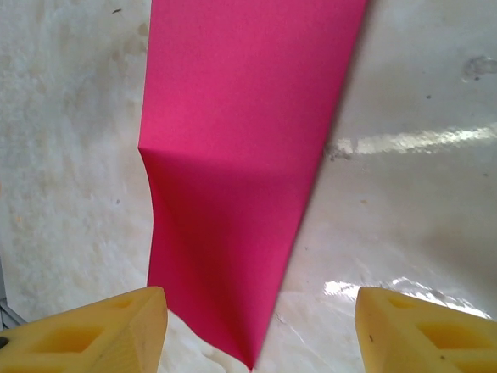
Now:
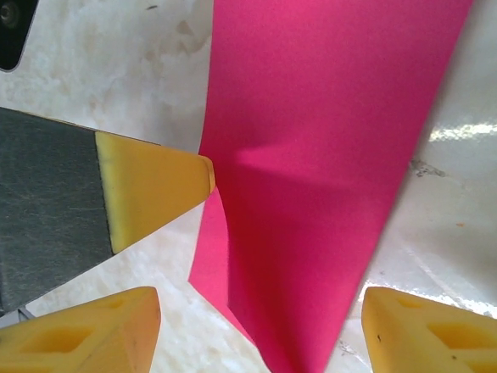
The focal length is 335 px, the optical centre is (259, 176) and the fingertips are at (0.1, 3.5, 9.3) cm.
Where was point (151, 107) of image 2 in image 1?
[117, 103]
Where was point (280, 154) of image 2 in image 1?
[213, 144]
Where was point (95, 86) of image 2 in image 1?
[68, 84]
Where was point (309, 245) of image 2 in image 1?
[248, 226]
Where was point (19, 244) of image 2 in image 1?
out of view
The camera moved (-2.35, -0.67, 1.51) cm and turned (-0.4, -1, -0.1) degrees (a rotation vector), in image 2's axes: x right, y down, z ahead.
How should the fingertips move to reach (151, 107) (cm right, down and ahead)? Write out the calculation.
In image 1: (117, 103)
Lens distortion: small
Corrected for the turn = (117, 103) rotated by (0.4, 1, 0.1) degrees = (124, 101)
Parallax in x = 124 - 151 = -27 px
Pixels from centre = 124 - 259 = -135 px
Depth = (focal length * move right - pixels from centre * move ahead) / parallax = (335 * (-2.35) - (-135) * 1.51) / (-27) = (-787.25 - (-203.85)) / (-27) = -583.4 / (-27) = 21.6 cm
Right of the camera = (x - centre x) * depth / focal length = (151 - 259) * 21.6 / 335 = -7.0 cm
Down from the camera = (y - centre y) * depth / focal length = (107 - 176) * 21.6 / 335 = -4.4 cm
Offset = (right, down, depth) - fingertips = (-7.0, -4.4, 21.6) - (0.1, 3.5, 9.3) = (-7.1, -7.9, 12.3) cm
Would closing now pinch that exact spot? no
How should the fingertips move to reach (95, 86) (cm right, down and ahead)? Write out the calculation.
In image 1: (68, 84)
Lens distortion: small
Corrected for the turn = (68, 84) rotated by (0.4, 1, 0.1) degrees = (75, 82)
Parallax in x = 75 - 95 = -20 px
Pixels from centre = 75 - 259 = -184 px
Depth = (focal length * move right - pixels from centre * move ahead) / parallax = (335 * (-2.35) - (-184) * 1.51) / (-20) = (-787.25 - (-277.84)) / (-20) = -509.41 / (-20) = 25.5 cm
Right of the camera ~ -12.6 cm
Down from the camera ~ -7.0 cm
Offset = (right, down, depth) - fingertips = (-12.6, -7.0, 25.5) - (0.1, 3.5, 9.3) = (-12.7, -10.5, 16.2) cm
Would closing now pinch that exact spot? no
